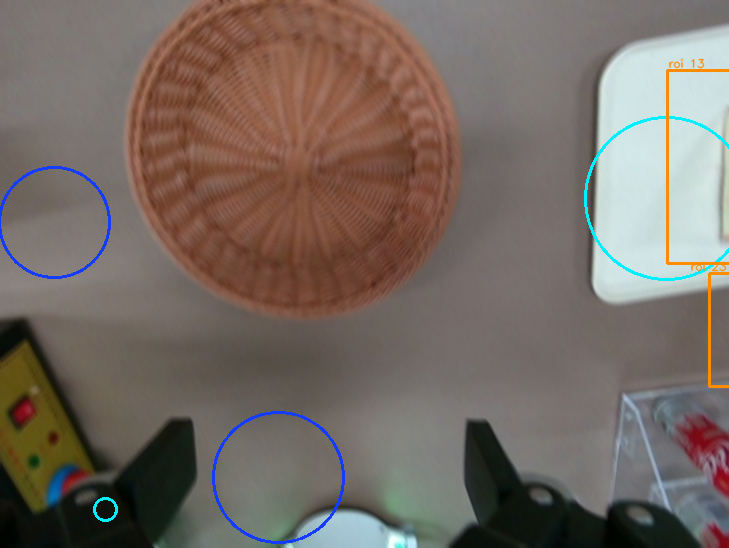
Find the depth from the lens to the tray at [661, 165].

About 46 centimeters.

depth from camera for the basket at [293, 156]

The basket at [293, 156] sits about 44 centimeters away.

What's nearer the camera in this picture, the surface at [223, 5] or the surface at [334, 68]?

The surface at [223, 5] is closest.

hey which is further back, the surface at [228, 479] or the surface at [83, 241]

Probably the surface at [228, 479].

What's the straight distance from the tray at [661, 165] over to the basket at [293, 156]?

About 37 centimeters apart.

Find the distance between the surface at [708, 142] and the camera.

Roughly 45 centimeters from the viewpoint.

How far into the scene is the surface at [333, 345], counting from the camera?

55 centimeters or so.

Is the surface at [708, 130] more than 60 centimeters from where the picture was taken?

No.

